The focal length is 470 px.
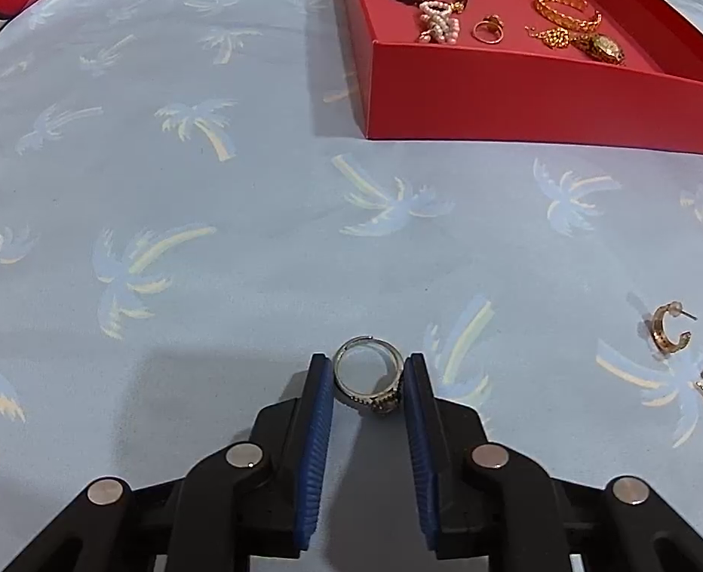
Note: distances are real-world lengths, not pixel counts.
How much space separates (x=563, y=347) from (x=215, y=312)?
0.112 meters

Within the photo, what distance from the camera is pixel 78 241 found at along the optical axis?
15.6 centimetres

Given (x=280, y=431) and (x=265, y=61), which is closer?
(x=280, y=431)

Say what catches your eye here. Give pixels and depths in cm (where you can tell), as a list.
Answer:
- red box (555, 112): 18.8 cm
- silver ring (368, 374)
- light blue bed sheet (216, 226): 16.4 cm
- pearl bracelet (438, 23)
- small gold ring (489, 31)
- gold watch (604, 48): 24.7 cm

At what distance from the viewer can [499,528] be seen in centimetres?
6.4

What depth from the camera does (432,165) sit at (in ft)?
0.620

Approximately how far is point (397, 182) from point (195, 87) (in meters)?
0.127

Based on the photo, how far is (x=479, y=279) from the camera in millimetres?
155

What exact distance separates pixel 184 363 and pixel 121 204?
0.078 m

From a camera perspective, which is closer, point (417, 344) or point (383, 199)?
point (417, 344)

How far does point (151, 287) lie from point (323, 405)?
7.8 cm

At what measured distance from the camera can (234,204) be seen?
0.560 ft

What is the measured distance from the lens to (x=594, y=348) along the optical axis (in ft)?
0.457

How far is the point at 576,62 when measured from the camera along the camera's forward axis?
0.538 feet

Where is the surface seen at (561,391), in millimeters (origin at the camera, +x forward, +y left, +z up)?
(130, -64, -33)

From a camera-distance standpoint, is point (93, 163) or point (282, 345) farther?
point (93, 163)

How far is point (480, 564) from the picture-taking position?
10.1 centimetres

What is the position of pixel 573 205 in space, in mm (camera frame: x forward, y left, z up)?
(179, -94, 33)
